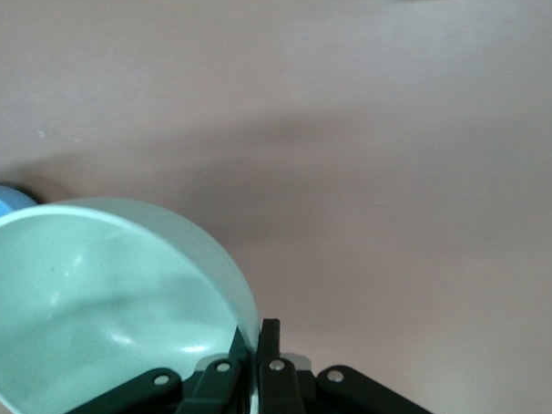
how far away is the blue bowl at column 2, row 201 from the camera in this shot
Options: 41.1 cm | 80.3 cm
41.1 cm
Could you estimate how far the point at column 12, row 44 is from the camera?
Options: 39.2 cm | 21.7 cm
39.2 cm
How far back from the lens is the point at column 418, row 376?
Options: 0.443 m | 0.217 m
0.443 m
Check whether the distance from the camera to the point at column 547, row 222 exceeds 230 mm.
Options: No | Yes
Yes
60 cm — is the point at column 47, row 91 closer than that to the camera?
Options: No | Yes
Yes
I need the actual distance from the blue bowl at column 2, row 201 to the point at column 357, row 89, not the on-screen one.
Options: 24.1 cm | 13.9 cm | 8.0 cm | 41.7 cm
41.7 cm
